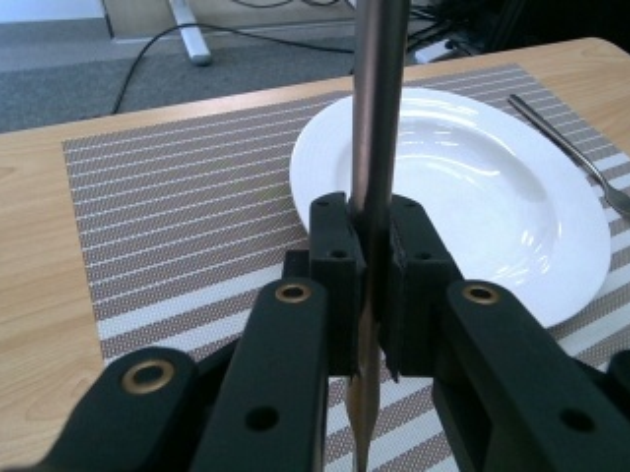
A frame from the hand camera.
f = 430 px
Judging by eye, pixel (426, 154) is 326 mm from the camera.
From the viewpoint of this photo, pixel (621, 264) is 295 mm away.
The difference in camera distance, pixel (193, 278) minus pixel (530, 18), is -1112 mm.
